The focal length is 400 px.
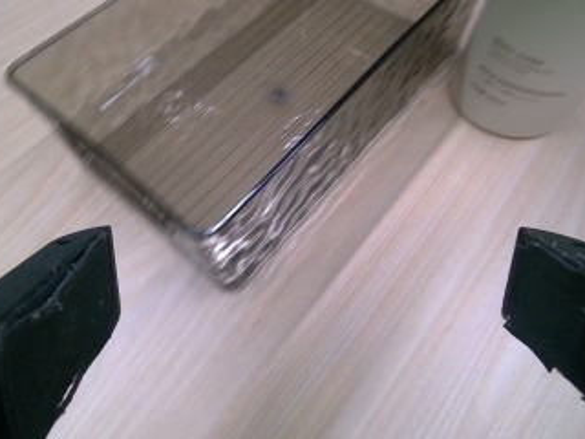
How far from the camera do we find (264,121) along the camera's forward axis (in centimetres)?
27.7

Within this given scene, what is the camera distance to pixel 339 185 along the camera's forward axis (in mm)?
253

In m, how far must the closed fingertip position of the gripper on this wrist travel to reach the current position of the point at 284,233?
0.118

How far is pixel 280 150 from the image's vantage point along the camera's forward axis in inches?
10.43

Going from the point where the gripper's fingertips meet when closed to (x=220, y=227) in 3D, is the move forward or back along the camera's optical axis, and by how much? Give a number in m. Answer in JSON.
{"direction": "forward", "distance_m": 0.044}

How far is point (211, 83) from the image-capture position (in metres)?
0.295

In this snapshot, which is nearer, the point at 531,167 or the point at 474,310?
the point at 474,310

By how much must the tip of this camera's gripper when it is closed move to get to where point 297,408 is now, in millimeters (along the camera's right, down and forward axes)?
(-2, 86, 81)

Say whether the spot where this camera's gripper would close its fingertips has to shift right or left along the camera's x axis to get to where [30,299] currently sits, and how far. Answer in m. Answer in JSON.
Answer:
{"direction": "left", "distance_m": 0.046}

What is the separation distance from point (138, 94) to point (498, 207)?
0.250 metres

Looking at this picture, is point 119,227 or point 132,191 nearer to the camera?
point 132,191

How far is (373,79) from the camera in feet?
0.656

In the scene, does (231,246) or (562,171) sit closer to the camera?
(231,246)

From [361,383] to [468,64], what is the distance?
0.206 metres

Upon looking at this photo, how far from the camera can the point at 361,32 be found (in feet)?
1.042

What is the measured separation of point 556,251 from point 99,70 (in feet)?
0.844

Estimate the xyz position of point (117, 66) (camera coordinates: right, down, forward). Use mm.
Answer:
(-113, -99, 251)

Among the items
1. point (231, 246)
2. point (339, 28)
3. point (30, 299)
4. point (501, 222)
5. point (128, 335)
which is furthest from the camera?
point (339, 28)

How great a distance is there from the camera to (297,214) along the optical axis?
0.230m

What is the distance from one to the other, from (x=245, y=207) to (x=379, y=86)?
105 millimetres

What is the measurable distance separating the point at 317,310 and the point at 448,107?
17.3cm

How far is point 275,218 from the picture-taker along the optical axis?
20.6 cm

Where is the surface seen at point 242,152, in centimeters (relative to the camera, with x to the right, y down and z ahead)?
(-3.4, -4.5, 26.5)

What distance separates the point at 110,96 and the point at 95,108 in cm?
1.3

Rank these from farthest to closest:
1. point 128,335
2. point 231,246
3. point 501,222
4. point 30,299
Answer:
point 501,222
point 128,335
point 231,246
point 30,299

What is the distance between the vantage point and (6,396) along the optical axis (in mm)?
55

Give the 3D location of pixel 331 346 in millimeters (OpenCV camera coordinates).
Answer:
(20, 66, 209)
